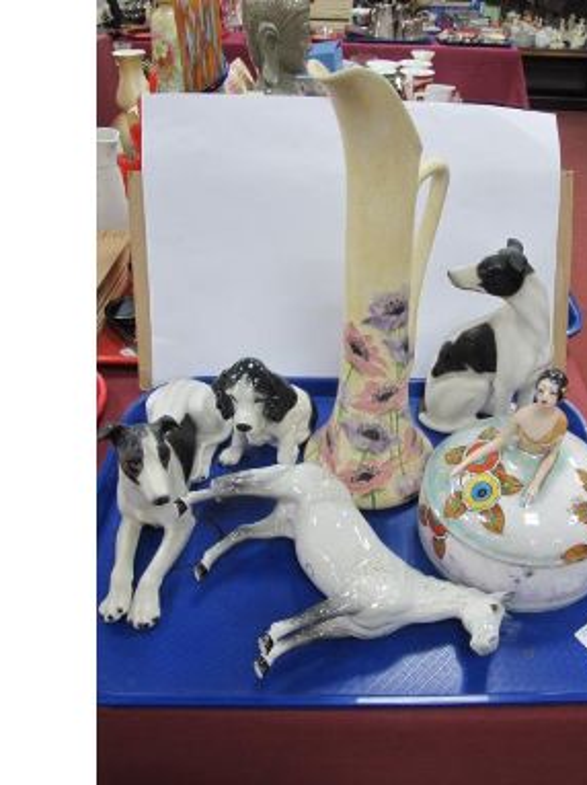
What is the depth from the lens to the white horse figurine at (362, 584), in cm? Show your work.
Edges: (183, 498), (497, 646)
True size across the line of sight ≈ 29.5 cm
Size in pixels = √((497 - 183)² + (646 - 498)²) = 347 px
Focal length ≈ 740 px
Distance from the camera = focal length × true size / size in pixels = 740 × 29.5 / 347 = 62.9 cm
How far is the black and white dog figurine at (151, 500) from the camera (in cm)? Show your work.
Edges: (193, 378), (101, 619)
True size across the line of sight ≈ 23.8 cm
Size in pixels = √((193 - 101)² + (619 - 378)²) = 258 px
Distance from the camera = focal length × true size / size in pixels = 740 × 23.8 / 258 = 68.3 cm
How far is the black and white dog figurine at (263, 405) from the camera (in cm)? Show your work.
Edges: (238, 360), (238, 463)
True size across the line of sight ≈ 10.5 cm
Size in pixels = 463 - 360 = 103 px
Distance from the camera = focal length × true size / size in pixels = 740 × 10.5 / 103 = 75.4 cm
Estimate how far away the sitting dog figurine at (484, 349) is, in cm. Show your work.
Edges: (512, 237), (476, 420)
True size across the line of sight ≈ 20.1 cm
Size in pixels = √((512 - 476)² + (420 - 237)²) = 187 px
Distance from the camera = focal length × true size / size in pixels = 740 × 20.1 / 187 = 79.5 cm
